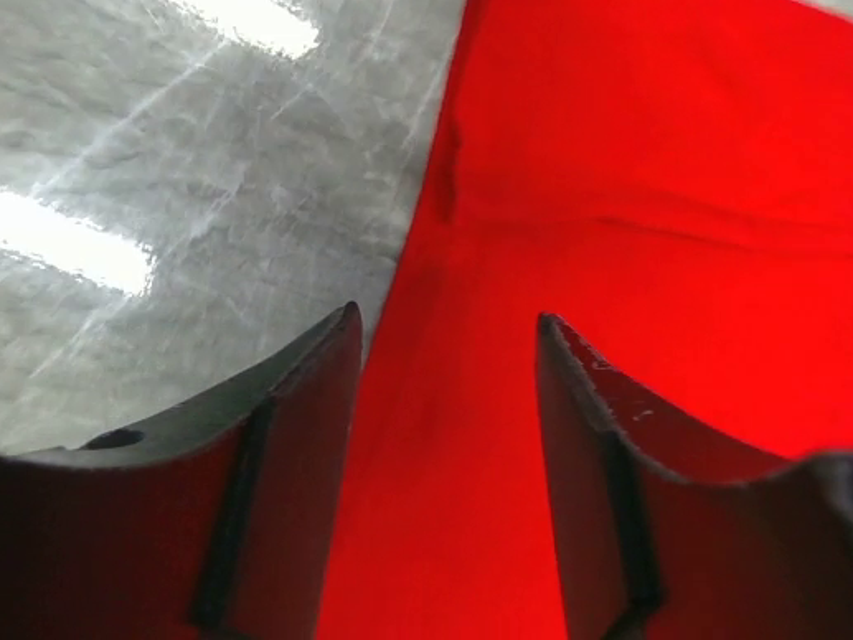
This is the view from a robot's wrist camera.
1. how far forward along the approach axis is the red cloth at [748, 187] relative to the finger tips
103 millimeters in the pointing direction.
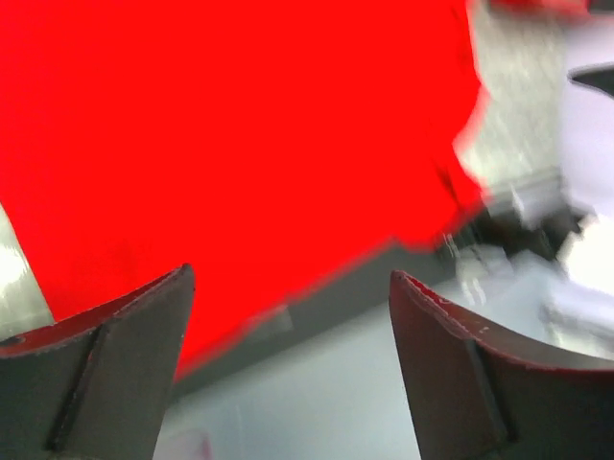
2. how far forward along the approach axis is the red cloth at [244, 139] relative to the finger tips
216 millimeters in the pointing direction.
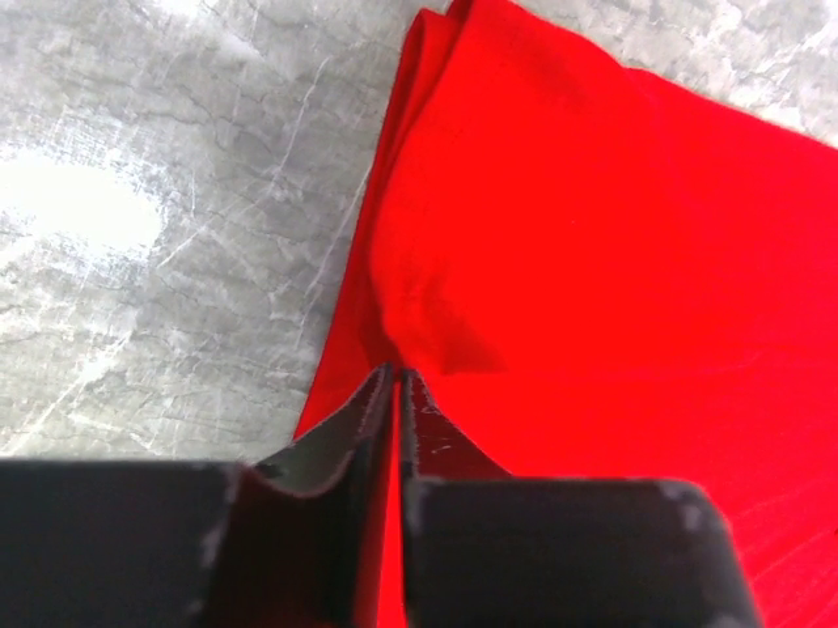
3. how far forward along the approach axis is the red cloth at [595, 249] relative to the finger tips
53 millimeters in the pointing direction.
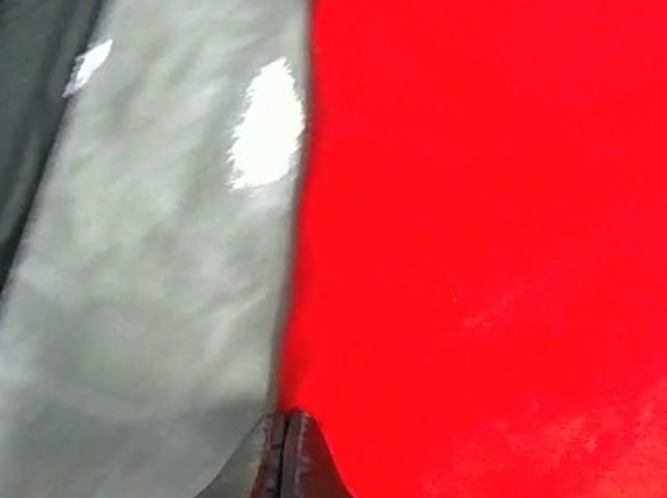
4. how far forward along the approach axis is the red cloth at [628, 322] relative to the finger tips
25 millimeters in the pointing direction.
